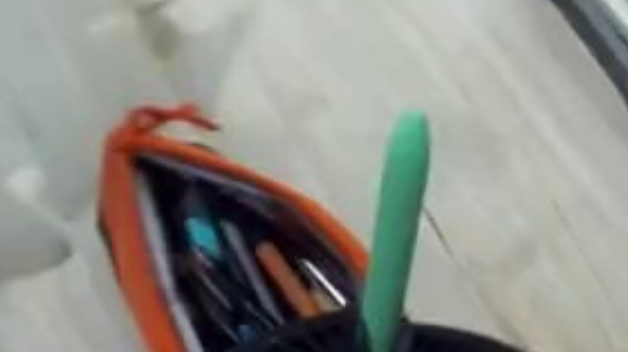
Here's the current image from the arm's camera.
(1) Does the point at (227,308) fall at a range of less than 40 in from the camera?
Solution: Yes
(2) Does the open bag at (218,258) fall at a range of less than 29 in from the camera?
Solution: Yes
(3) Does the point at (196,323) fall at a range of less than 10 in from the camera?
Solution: No
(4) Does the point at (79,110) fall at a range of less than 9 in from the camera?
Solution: No
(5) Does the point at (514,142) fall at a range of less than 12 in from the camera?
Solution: No
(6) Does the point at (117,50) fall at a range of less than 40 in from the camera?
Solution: Yes
